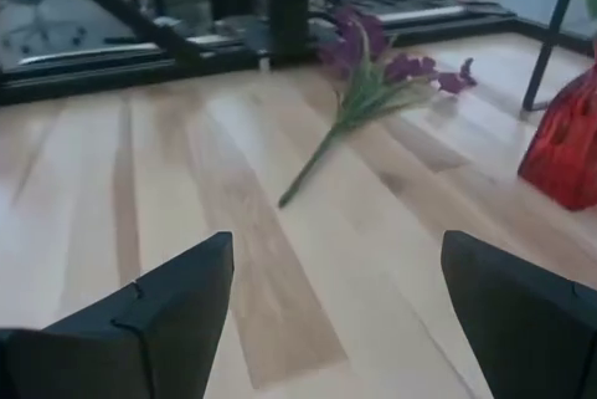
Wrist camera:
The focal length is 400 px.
Prompt: What advance is still needed to bring the fingertips level with the stem located at <333, 132>?
Response: Approx. 26.1 cm.

Prompt: Suppose you drive the end effector forward by 7 cm. Would you still come up short of the small red vase located at <581, 157>?
Response: Yes.

Prompt: need to line the fingers up with the small red vase located at <581, 157>, which way, left or right?
Response: Right.

